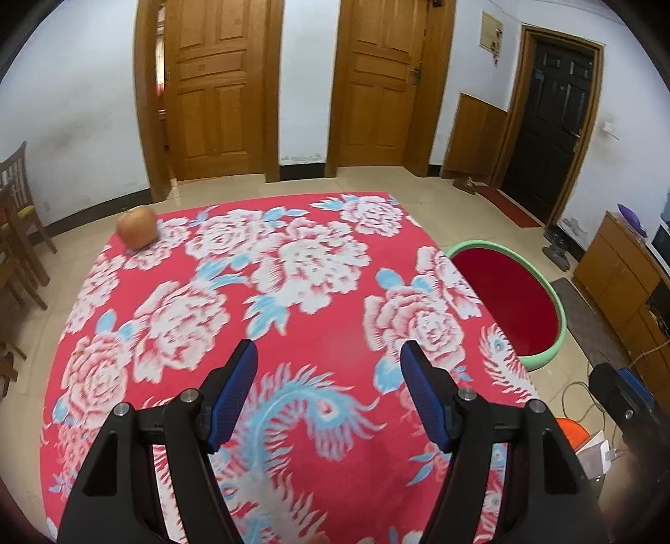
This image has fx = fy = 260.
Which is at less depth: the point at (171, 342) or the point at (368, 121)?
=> the point at (171, 342)
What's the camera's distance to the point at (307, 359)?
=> around 22 cm
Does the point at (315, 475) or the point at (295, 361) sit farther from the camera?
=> the point at (295, 361)
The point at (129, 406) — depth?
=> around 6 cm
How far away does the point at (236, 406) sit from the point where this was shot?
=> around 8 cm
